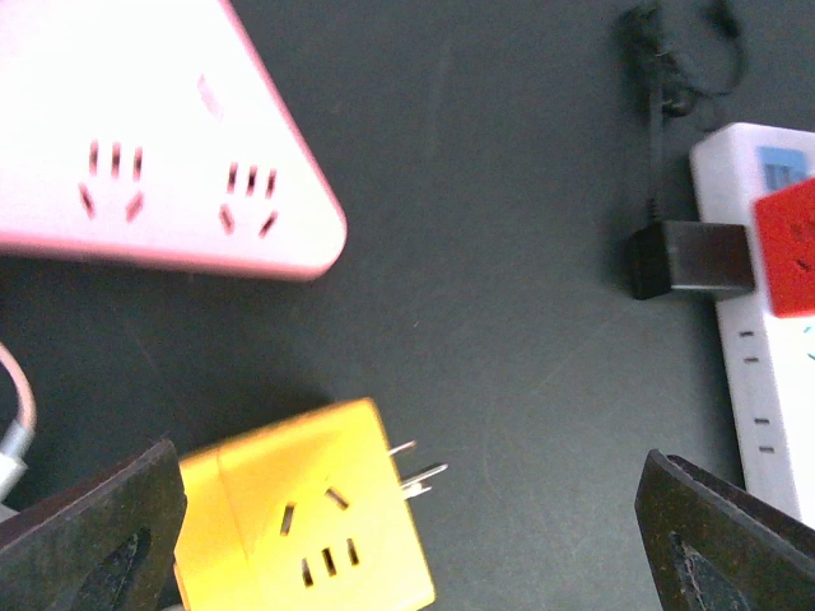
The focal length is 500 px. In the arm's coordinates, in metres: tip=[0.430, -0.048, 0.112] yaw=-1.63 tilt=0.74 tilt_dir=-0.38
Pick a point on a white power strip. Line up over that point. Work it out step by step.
White power strip: pixel (745, 164)
Spot straight below the gripper: (368, 468)
Offset right in the image: about 0.193 m
Offset up in the image: about 0.141 m
Image right, in the arm's axes = (cos(yaw), sin(yaw)) = (cos(-1.63), sin(-1.63)) = (-0.059, -0.998)
Image up, in the arm's axes = (-sin(yaw), cos(yaw)) = (0.998, -0.059)
Move = offset right * image right + offset up * image up = 0.193 * (-0.059, -0.998) + 0.141 * (0.998, -0.059) = (0.129, -0.201) m
Target = tip + move = (0.430, -0.048) + (0.129, -0.201) = (0.559, -0.249) m
Length of the move = sqrt(0.129^2 + (-0.201)^2) = 0.239 m
Lined up before moving (within 0.02 m)? 0.239 >= 0.02, so no
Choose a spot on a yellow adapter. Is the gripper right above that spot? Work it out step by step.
Yellow adapter: pixel (298, 522)
Spot straight below the gripper: (368, 468)
Offset right in the image: about -0.018 m
Offset up in the image: about -0.013 m
Image right, in the arm's axes = (cos(yaw), sin(yaw)) = (cos(-1.63), sin(-1.63)) = (-0.059, -0.998)
Image up, in the arm's axes = (-sin(yaw), cos(yaw)) = (0.998, -0.059)
Move = offset right * image right + offset up * image up = -0.018 * (-0.059, -0.998) + (-0.013) * (0.998, -0.059) = (-0.012, 0.019) m
Target = tip + move = (0.430, -0.048) + (-0.012, 0.019) = (0.418, -0.029) m
Length of the move = sqrt((-0.012)^2 + 0.019^2) = 0.022 m
Lined up (within 0.02 m)? 0.022 >= 0.02, so no
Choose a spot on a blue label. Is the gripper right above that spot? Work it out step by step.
Blue label: pixel (782, 164)
Spot straight below the gripper: (368, 468)
Offset right in the image: about 0.216 m
Offset up in the image: about 0.143 m
Image right, in the arm's axes = (cos(yaw), sin(yaw)) = (cos(-1.63), sin(-1.63)) = (-0.059, -0.998)
Image up, in the arm's axes = (-sin(yaw), cos(yaw)) = (0.998, -0.059)
Move = offset right * image right + offset up * image up = 0.216 * (-0.059, -0.998) + 0.143 * (0.998, -0.059) = (0.130, -0.224) m
Target = tip + move = (0.430, -0.048) + (0.130, -0.224) = (0.560, -0.272) m
Length of the move = sqrt(0.130^2 + (-0.224)^2) = 0.259 m
Lined up (within 0.02 m)? 0.259 >= 0.02, so no
